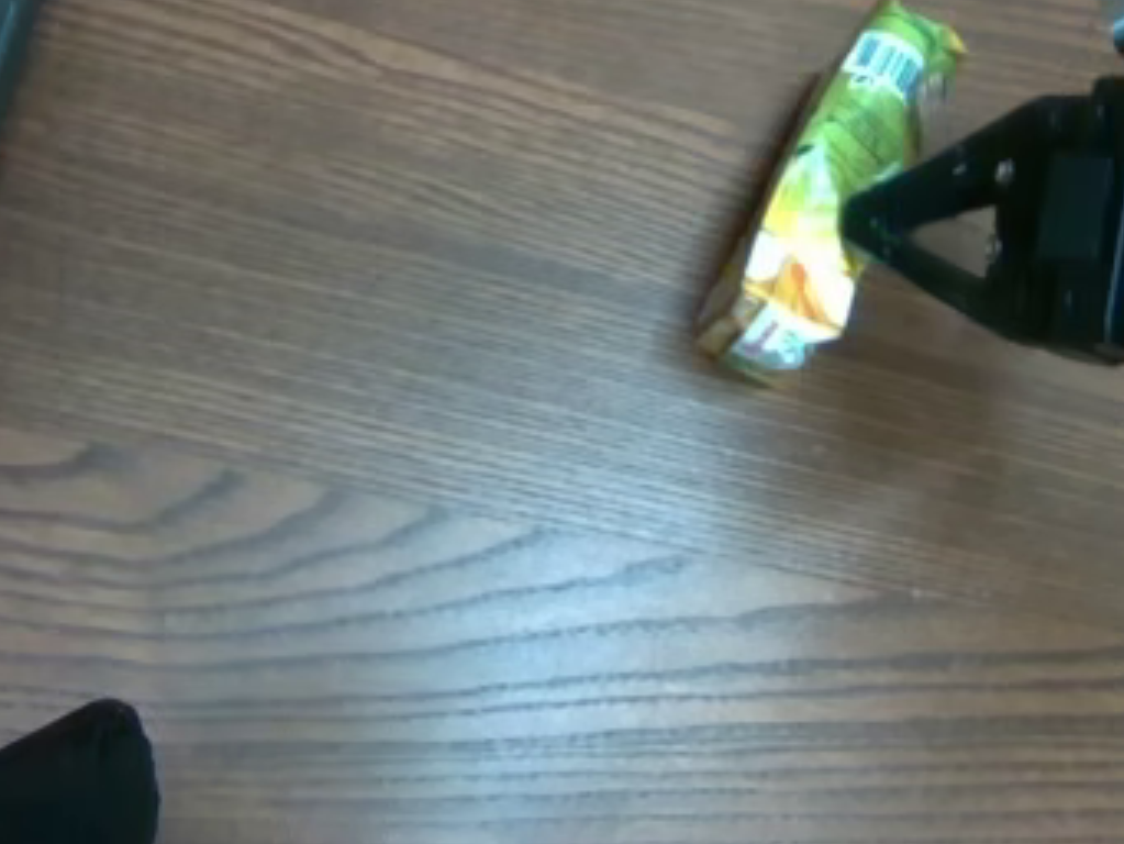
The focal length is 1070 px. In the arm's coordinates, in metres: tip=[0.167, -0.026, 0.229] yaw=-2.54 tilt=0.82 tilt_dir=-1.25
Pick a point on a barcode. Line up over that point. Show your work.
Barcode: at (885, 64)
Where the gripper would land: (453, 743)
Offset right in the picture ≈ 0.121 m
Offset up in the picture ≈ 0.220 m
Picture right, in the arm's axes = (cos(yaw), sin(yaw)) = (cos(-2.54), sin(-2.54)) = (-0.824, -0.566)
Picture up, in the arm's axes = (-sin(yaw), cos(yaw)) = (0.566, -0.824)
Move = offset right · picture right + offset up · picture up = 0.121 · (-0.824, -0.566) + 0.220 · (0.566, -0.824) = (0.025, -0.250) m
Target = tip + move = (0.167, -0.026) + (0.025, -0.250) = (0.192, -0.276) m
Length of the move = √(0.025² + (-0.250)²) = 0.251 m
Lined up already (within 0.02 m)? 0.251 ≥ 0.02, so no
